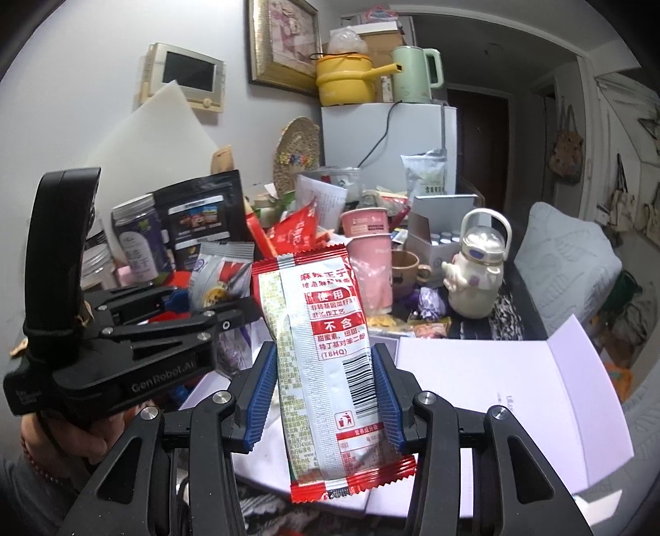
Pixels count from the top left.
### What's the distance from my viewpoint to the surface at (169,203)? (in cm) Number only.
31.0

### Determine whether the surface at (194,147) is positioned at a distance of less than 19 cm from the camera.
No

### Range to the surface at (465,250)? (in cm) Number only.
37.9

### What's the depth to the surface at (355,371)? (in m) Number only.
0.111

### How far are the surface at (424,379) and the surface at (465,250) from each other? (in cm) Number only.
24.1

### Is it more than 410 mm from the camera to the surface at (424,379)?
No

